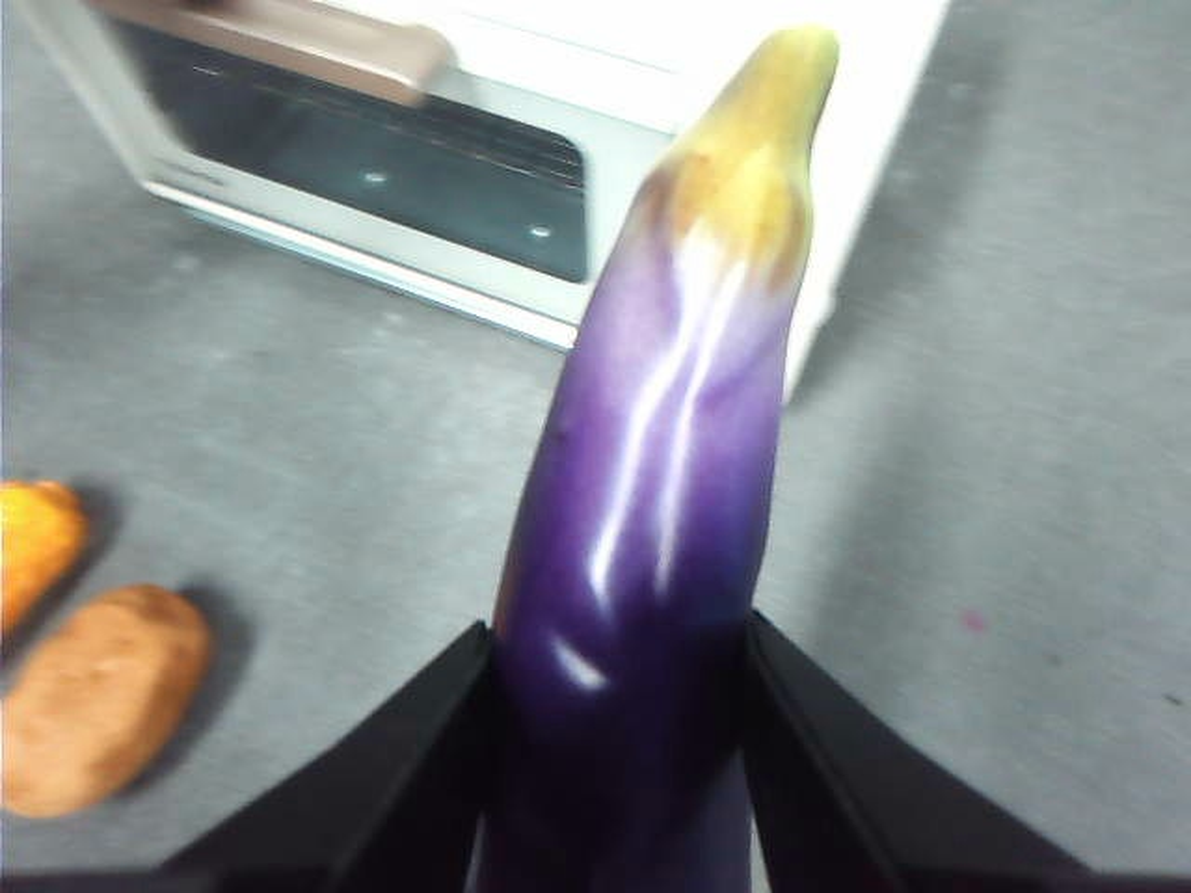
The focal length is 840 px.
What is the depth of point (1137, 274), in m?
0.472
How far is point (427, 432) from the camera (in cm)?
42.6
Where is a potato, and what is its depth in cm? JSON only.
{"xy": [101, 696], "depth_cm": 31.7}
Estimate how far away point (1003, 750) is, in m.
0.361
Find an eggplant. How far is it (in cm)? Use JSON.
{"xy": [642, 519], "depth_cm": 9.4}
